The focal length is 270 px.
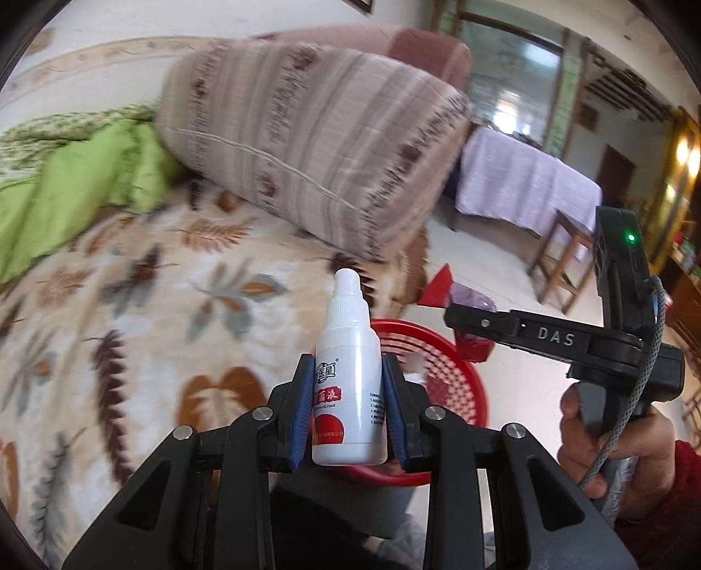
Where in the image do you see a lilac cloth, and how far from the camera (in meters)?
(525,180), 1.342 meters

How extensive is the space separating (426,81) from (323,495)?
1.948 ft

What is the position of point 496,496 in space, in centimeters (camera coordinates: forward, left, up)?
(5.1, -4.2, -5.8)

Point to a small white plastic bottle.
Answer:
(351, 395)

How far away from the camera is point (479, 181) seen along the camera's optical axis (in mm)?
1499

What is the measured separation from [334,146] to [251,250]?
0.219 meters

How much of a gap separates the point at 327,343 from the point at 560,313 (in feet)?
5.444

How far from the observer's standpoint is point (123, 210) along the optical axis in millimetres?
512

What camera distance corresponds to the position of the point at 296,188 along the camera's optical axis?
43.8 cm

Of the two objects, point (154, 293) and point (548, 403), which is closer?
point (154, 293)

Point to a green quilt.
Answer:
(66, 189)

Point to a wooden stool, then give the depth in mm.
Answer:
(565,263), 1119 mm

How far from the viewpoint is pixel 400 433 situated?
0.074m

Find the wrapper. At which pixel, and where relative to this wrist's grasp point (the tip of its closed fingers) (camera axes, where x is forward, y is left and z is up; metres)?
(471, 298), offset (0.060, -0.093, 0.030)

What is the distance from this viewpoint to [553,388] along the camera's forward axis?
814mm

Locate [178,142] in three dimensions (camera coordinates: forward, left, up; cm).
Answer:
(51.7, 44.3, 38.9)

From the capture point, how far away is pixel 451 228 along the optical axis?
5.745 ft

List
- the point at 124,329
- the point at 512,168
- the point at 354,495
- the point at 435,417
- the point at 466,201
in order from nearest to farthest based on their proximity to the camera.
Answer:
1. the point at 435,417
2. the point at 124,329
3. the point at 354,495
4. the point at 512,168
5. the point at 466,201

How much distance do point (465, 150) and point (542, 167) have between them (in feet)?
1.719

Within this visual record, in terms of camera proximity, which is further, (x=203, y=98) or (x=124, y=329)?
(x=203, y=98)

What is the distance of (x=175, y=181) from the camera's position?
599mm

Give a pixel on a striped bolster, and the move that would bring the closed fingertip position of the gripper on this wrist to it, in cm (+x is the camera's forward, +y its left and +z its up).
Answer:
(307, 145), offset (25.6, 6.8, 27.1)

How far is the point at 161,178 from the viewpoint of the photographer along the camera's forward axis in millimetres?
524
